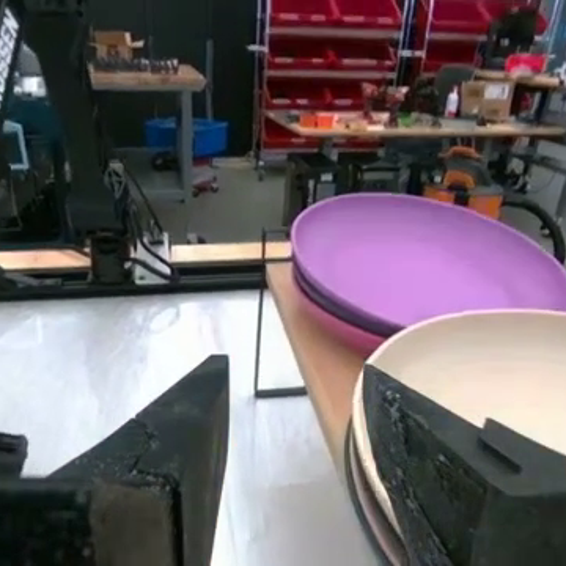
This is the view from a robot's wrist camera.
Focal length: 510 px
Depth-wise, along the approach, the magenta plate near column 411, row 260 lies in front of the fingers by 29 centimetres.
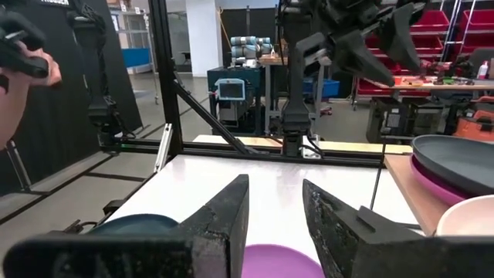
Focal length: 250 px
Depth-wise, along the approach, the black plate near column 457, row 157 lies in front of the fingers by 21 centimetres.
